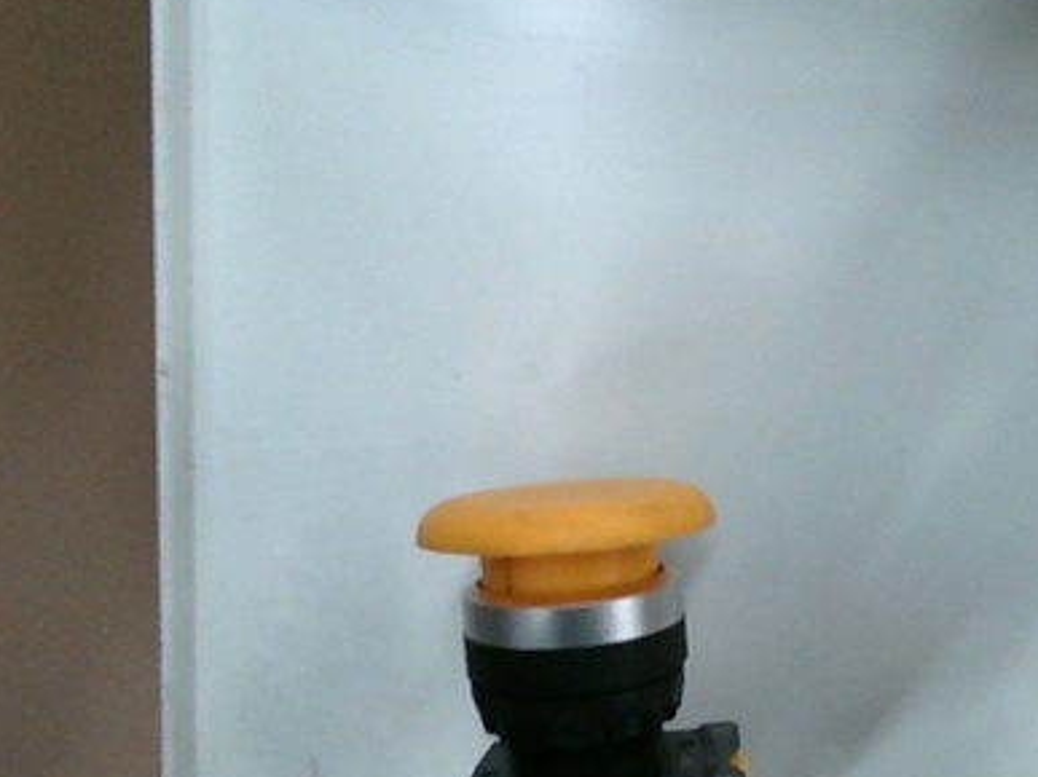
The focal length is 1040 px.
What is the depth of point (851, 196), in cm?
17.1
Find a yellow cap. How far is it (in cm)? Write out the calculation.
Position in the image: (553, 542)
Endpoints: (453, 552), (701, 529)
Span in the image = sqrt((701 - 453)^2 + (552 - 529)^2) = 249 px
Physical span ≈ 3.2 cm
Distance = focal length * physical span / span in the image = 1040 * 3.2 / 249 = 13.4 cm
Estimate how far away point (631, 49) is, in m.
0.166
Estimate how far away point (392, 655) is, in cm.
18.8
